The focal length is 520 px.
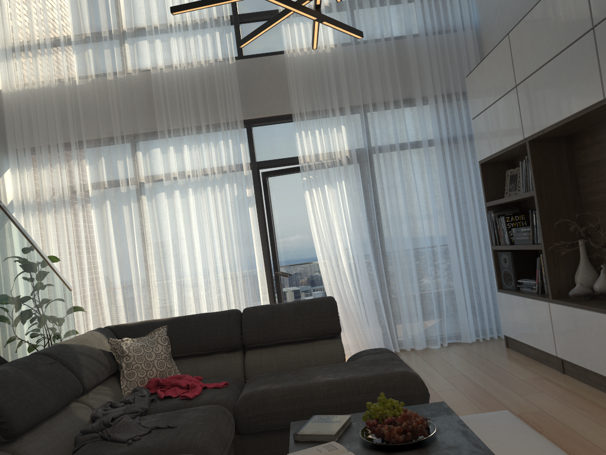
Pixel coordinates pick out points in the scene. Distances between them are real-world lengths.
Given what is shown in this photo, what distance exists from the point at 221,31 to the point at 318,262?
2447 mm

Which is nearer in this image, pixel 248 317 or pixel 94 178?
pixel 248 317

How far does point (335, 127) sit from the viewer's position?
516cm

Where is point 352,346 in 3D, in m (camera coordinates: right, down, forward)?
(0.44, 1.07, 4.70)

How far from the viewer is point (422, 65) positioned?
5.15 m

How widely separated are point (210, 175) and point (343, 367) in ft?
8.80

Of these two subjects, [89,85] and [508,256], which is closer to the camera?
[508,256]

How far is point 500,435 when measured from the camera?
108 inches

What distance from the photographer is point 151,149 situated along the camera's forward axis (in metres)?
5.24

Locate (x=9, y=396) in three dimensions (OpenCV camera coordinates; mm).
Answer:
(-1181, 678, 2113)

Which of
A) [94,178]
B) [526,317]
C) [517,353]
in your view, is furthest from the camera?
[94,178]

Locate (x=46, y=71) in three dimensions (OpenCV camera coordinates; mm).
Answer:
(-2505, -1517, 5124)

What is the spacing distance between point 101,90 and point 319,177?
90.3 inches

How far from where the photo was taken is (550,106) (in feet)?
11.0

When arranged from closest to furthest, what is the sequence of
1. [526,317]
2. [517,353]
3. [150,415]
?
[150,415] < [526,317] < [517,353]

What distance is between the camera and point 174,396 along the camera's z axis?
2818 mm

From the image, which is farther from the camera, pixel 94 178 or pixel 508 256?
pixel 94 178

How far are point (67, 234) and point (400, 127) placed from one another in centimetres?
344

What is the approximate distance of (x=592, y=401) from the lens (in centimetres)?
308

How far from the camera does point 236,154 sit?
16.7 feet

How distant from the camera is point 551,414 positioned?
2974 millimetres

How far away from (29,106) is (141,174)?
4.15ft

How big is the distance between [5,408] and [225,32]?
4213 mm
